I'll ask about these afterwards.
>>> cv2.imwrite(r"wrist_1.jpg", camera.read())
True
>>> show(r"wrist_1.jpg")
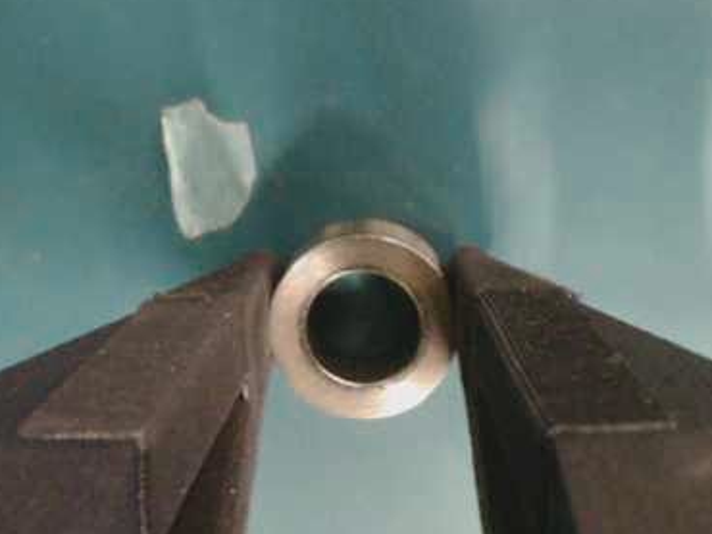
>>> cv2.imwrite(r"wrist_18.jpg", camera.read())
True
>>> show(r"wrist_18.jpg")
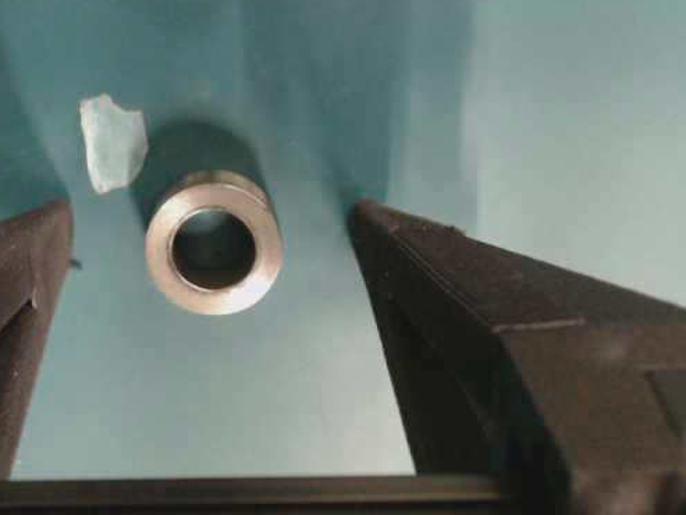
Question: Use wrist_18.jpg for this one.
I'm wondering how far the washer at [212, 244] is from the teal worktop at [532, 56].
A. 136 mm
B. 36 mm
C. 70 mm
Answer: C

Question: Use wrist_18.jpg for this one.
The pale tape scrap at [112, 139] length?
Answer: 18 mm

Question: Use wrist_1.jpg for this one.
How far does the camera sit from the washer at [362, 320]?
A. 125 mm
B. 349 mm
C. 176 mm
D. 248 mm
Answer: C

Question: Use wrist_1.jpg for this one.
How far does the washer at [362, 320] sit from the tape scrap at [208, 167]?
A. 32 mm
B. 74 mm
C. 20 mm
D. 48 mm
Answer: A

